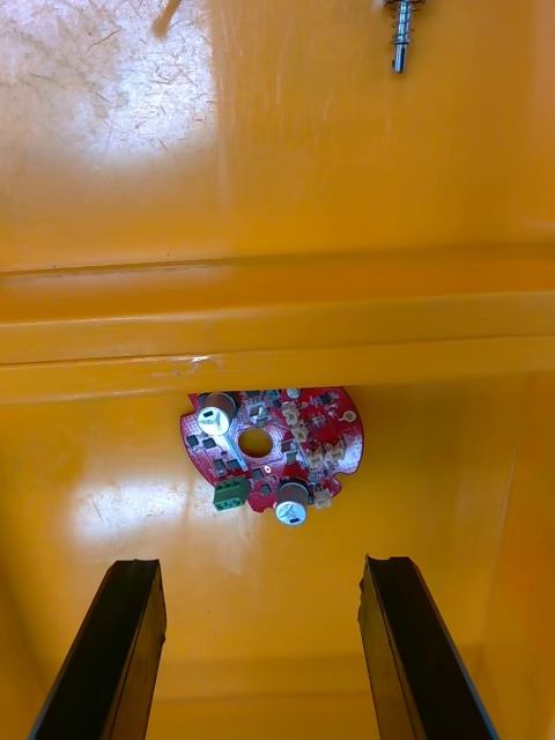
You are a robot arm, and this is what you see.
The distance from the camera to the round red circuit board at (272,450) is 23.1 cm.
The photo places the spot at pixel (26,584) at a depth of 27.4 cm.
The spot at pixel (214,352) is at a depth of 15.2 cm.
Going straight from the round red circuit board at (272,450) to the spot at pixel (146,80) covers 17.2 cm.
